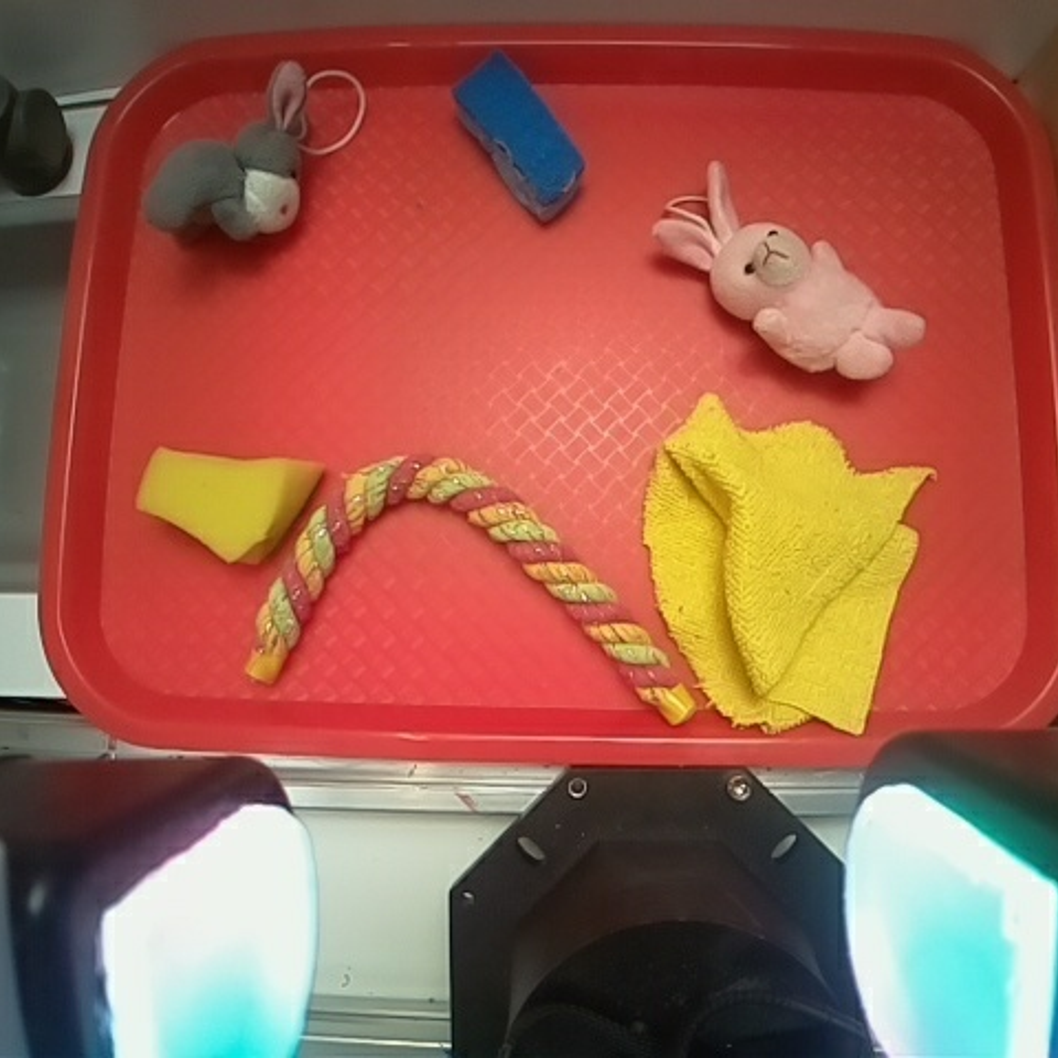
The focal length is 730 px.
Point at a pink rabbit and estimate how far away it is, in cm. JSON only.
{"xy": [794, 292], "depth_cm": 28.6}
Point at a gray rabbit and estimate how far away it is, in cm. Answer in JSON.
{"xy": [228, 184], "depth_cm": 27.2}
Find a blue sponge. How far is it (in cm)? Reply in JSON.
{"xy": [519, 133], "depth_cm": 29.4}
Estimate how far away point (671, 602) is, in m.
0.296
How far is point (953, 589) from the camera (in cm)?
30.5
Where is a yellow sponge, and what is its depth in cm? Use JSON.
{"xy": [228, 501], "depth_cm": 27.9}
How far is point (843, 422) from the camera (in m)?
0.309
